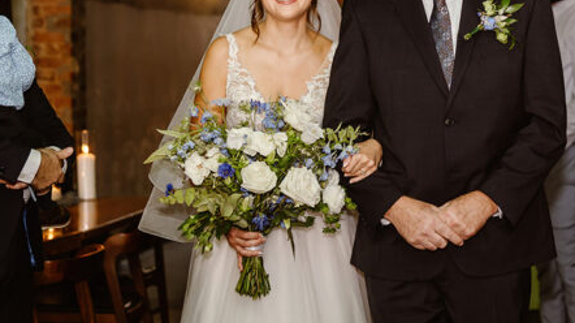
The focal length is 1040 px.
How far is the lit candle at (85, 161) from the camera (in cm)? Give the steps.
Edge pixels: (84, 129), (87, 200)
Actual size: about 35.3 cm
Apparent size = sqrt((87 - 84)^2 + (200 - 129)^2) = 71 px
Distance from the camera = focal length * actual size / apparent size = 1040 * 35.3 / 71 = 517.1 cm
